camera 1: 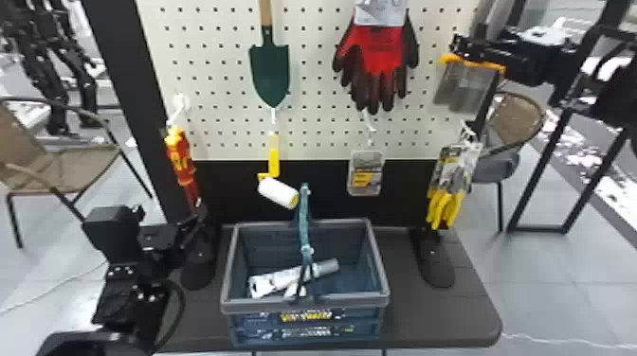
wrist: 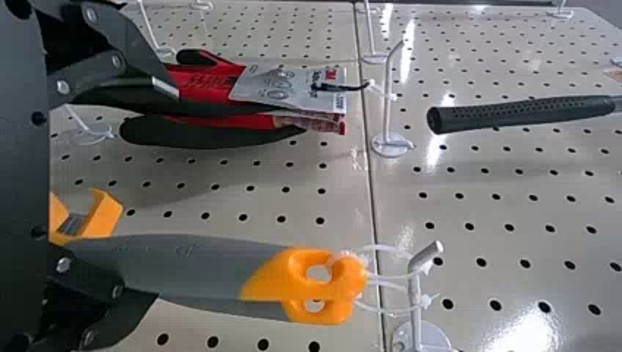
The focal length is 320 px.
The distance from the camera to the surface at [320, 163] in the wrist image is 280 millimeters.
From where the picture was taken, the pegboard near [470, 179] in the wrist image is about 266 millimeters away.
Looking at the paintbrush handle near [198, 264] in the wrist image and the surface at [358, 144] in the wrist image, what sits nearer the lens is the paintbrush handle near [198, 264] in the wrist image.
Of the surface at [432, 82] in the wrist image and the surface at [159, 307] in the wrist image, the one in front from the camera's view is the surface at [159, 307] in the wrist image.
